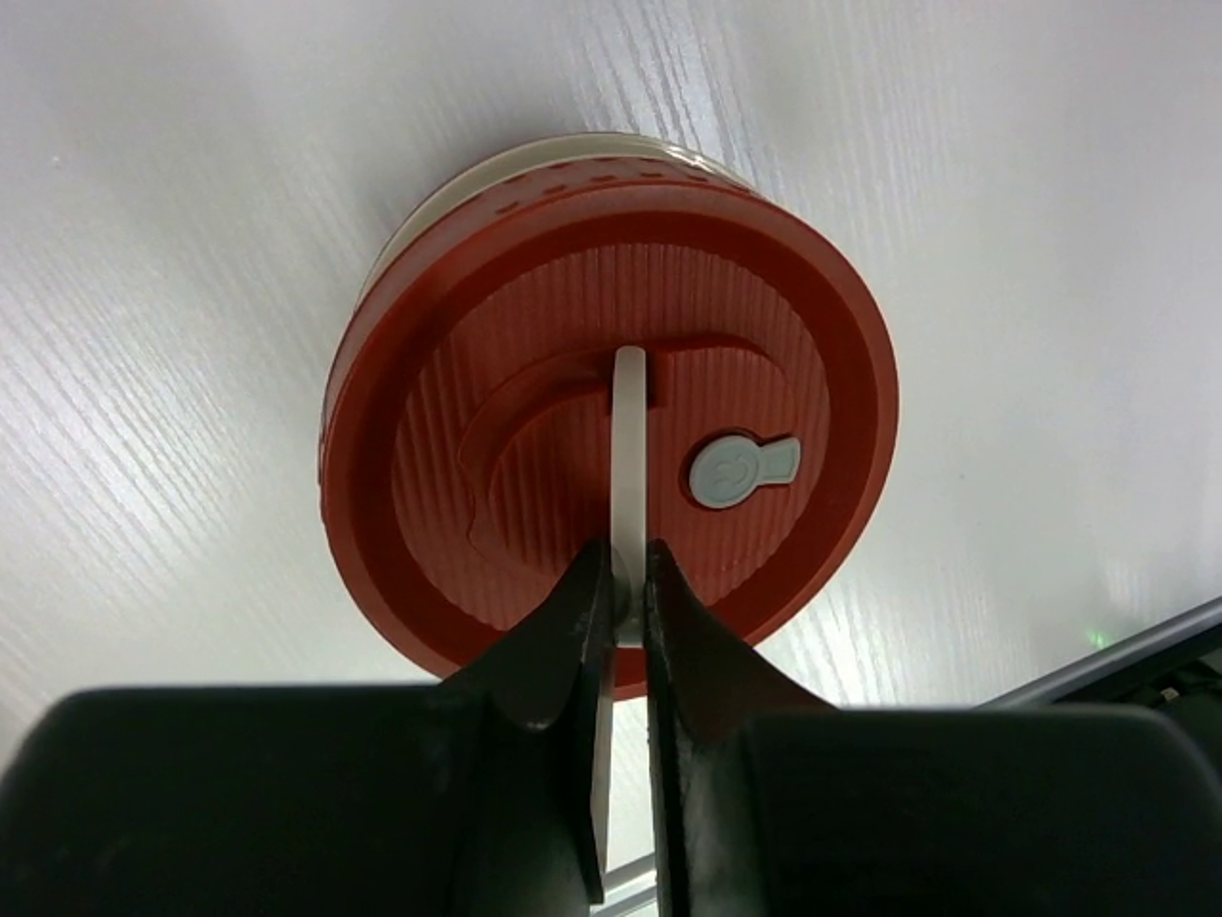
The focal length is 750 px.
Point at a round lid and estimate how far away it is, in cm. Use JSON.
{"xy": [464, 472], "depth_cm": 13.4}
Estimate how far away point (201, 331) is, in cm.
18.9
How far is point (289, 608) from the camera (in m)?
0.228
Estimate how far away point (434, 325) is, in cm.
12.1
